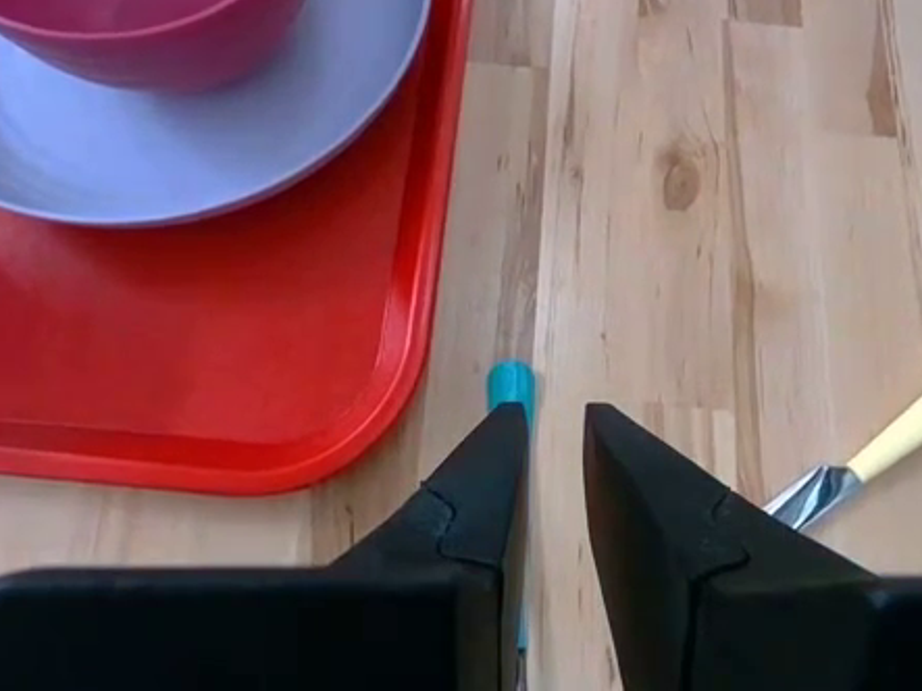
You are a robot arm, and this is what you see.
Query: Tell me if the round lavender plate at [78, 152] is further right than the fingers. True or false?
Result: False
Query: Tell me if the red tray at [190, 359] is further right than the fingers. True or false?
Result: False
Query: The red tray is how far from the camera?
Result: Maybe 28.3 centimeters.
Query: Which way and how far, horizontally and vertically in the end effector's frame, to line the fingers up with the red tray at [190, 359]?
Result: In gripper coordinates, pointing the fingers straight at the red tray at [190, 359] calls for a shift of 14.1 centimeters left and 5.5 centimeters down.
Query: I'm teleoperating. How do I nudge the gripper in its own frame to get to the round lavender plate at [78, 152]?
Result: Move 20.3 centimeters left, 2.5 centimeters up and 21.4 centimeters forward.
